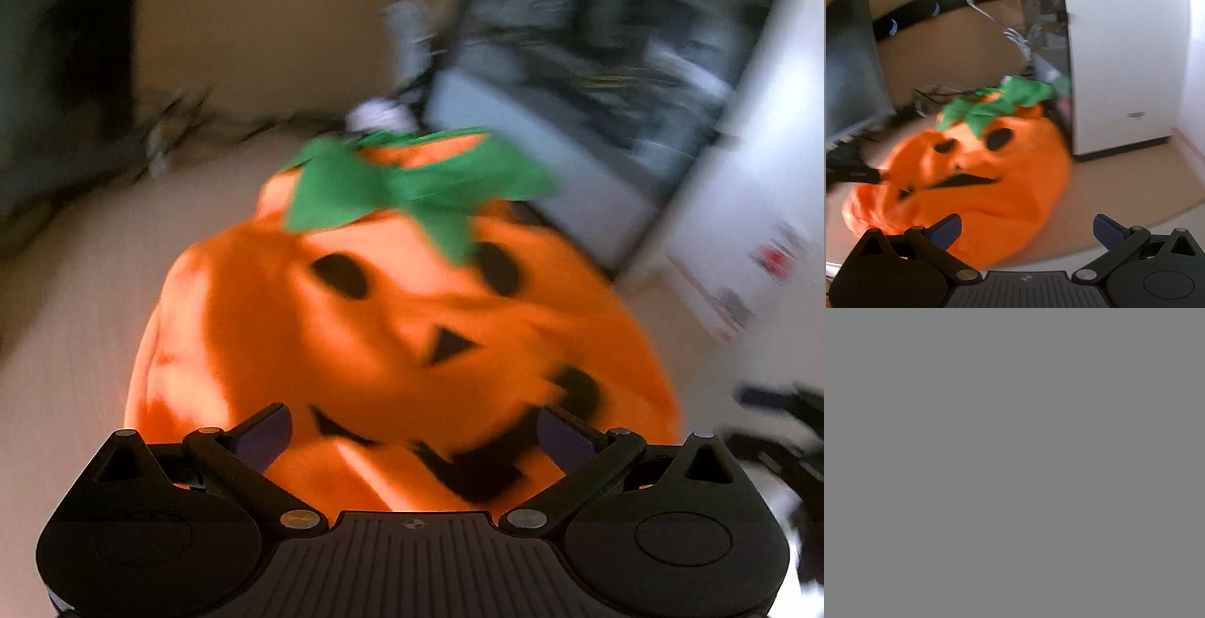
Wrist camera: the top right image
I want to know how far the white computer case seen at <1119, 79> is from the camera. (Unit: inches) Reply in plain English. From the lens, the white computer case seen at <1119, 79> is about 9.1 in away.
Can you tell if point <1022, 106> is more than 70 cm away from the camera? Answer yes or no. No.
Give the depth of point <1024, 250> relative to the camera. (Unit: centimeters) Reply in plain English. The camera is separated from point <1024, 250> by 21.9 cm.
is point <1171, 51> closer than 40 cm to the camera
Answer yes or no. Yes.
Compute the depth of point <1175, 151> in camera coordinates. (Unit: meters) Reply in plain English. In this image, the depth of point <1175, 151> is roughly 0.288 m.
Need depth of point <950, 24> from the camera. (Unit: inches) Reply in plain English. Point <950, 24> sits 20.5 in from the camera.
